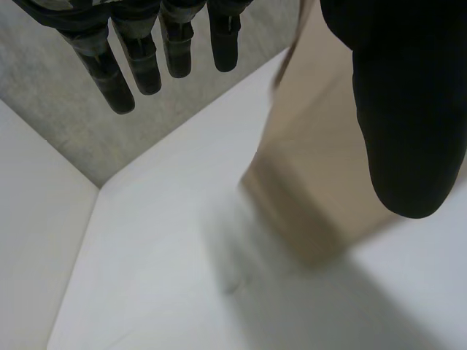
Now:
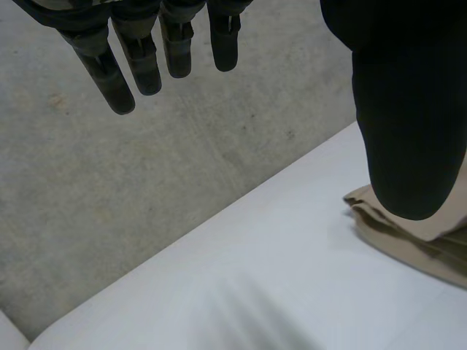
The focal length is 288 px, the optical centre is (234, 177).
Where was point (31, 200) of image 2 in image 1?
[72, 67]
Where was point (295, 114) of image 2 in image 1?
out of view
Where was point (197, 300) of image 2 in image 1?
[233, 144]
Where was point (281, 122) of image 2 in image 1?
out of view
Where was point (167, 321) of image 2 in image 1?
[209, 161]
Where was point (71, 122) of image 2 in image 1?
out of view
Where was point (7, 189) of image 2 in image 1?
[48, 55]
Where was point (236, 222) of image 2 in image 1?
[266, 81]
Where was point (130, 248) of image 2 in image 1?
[167, 112]
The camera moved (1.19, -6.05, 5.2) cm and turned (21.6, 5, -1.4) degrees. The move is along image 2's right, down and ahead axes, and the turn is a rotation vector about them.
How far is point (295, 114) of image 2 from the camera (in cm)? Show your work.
In image 1: out of view, so can't triangulate
Depth by eye: about 79.3 cm
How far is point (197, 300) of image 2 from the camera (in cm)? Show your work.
In image 1: (233, 144)
Lens distortion: small
With the camera's turn undone = (233, 144) rotated by (-21.6, -5, 1.4) degrees = (207, 254)
Shift in y = 254 - 300 = -46 px
Pixels from centre = 254 - 177 = 77 px
Depth = (focal length * move down - pixels from centre * move ahead) / shift = (288 * (-6.05) - 77 * 5.2) / (-46) = (-1742.4 - 400.4) / (-46) = -2142.8 / (-46) = 46.6 cm
